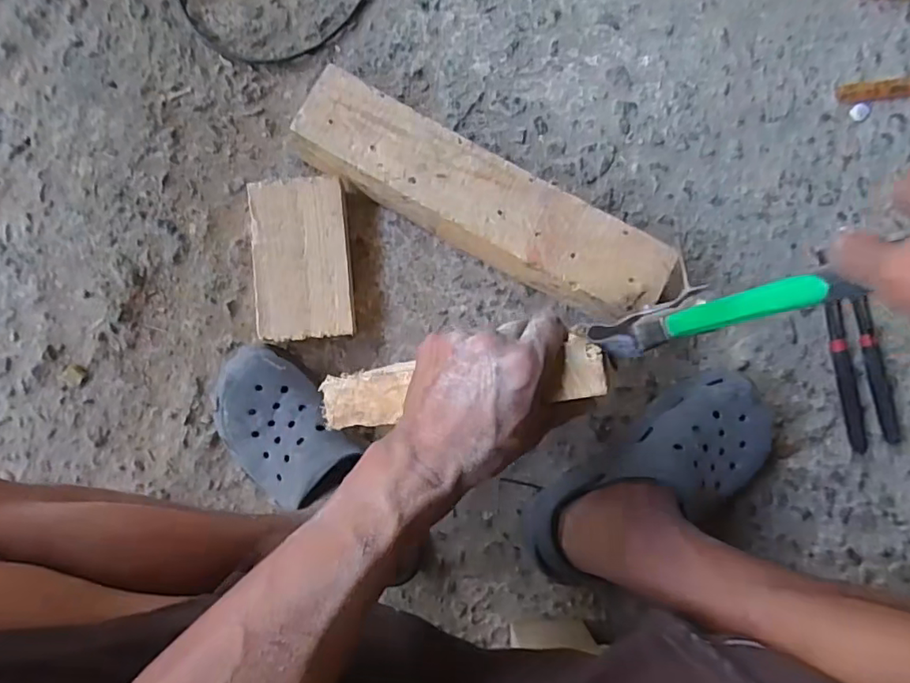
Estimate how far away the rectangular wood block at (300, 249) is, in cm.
59.9
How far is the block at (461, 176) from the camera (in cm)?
58.2
